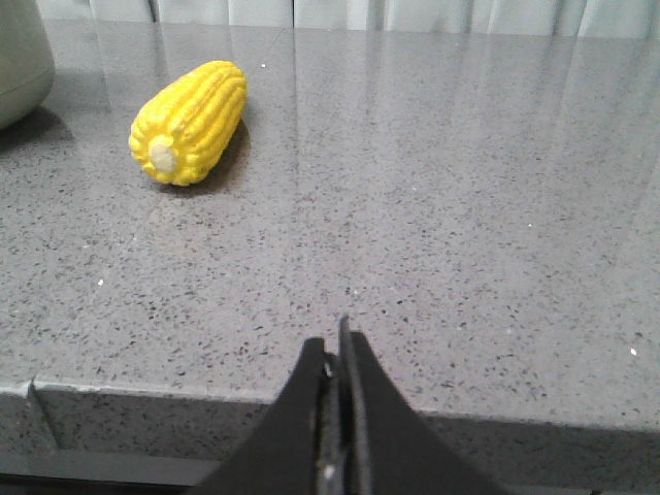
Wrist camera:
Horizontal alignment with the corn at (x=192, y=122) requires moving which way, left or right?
Left.
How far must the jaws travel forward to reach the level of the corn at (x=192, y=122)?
19.1 cm more.
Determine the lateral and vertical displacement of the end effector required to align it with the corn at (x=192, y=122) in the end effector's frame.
Shift 8.0 cm left and 3.0 cm up.
